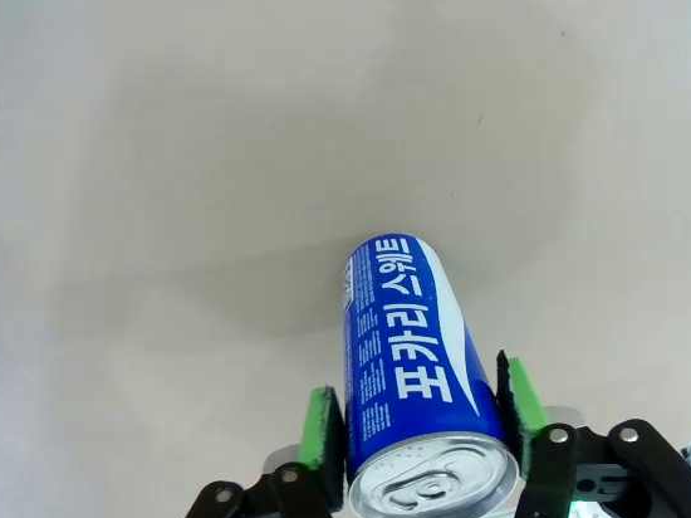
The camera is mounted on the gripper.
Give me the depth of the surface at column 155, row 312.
The depth is 24.6 cm.
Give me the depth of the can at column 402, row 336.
The depth is 13.4 cm.
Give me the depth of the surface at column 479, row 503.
The depth is 11.2 cm.
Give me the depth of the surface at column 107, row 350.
The depth is 26.0 cm.
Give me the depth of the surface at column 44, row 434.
The depth is 30.6 cm.
